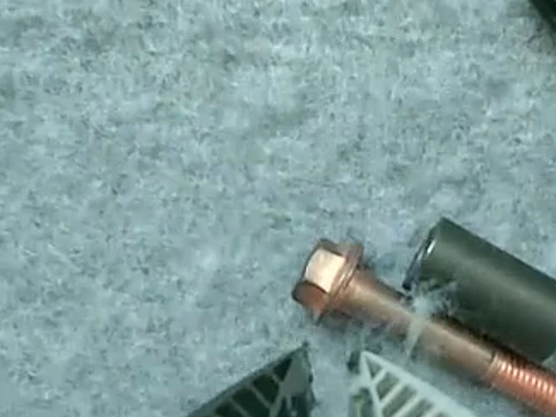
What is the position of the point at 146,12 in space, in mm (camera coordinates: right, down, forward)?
(-29, -44, 180)

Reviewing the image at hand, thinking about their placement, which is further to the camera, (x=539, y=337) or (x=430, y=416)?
(x=539, y=337)

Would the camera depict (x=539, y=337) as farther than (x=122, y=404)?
No

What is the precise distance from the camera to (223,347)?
0.592 feet

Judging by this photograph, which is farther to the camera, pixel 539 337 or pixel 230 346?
pixel 230 346

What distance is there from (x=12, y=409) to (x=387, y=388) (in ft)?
0.35

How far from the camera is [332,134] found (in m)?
0.17

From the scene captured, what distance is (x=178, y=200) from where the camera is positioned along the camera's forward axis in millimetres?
181

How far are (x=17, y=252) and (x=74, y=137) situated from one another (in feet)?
0.10

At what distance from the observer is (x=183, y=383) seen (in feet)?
0.60

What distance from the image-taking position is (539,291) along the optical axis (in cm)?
15.7

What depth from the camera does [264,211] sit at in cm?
17.8

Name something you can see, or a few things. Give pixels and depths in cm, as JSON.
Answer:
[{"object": "grey carpet", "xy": [50, 55], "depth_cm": 18.4}, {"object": "dark sleeve", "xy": [493, 291], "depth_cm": 15.7}]

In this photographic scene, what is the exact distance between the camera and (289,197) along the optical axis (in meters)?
0.18

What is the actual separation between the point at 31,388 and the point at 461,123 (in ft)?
0.39

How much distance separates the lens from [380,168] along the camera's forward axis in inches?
6.85

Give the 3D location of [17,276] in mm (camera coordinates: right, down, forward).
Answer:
(-61, 16, 187)

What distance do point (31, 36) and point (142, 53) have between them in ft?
0.09
